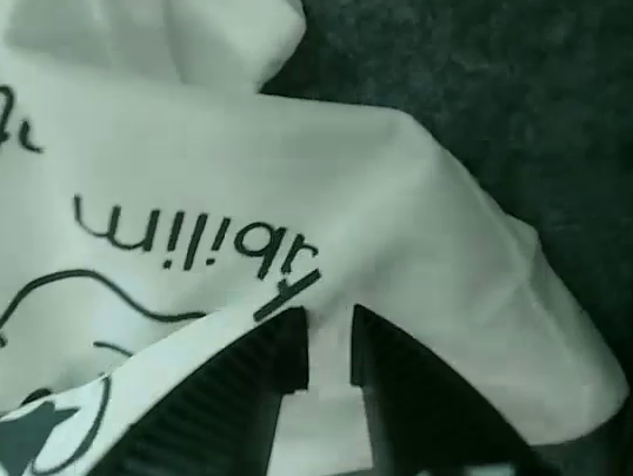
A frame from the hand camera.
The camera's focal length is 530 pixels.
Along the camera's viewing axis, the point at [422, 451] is 9.8 cm out.
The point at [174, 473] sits 9.5 cm from the camera.
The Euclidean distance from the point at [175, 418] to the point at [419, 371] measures 5.3 cm.
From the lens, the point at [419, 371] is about 12.0 cm away.
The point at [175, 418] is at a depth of 10.7 cm.
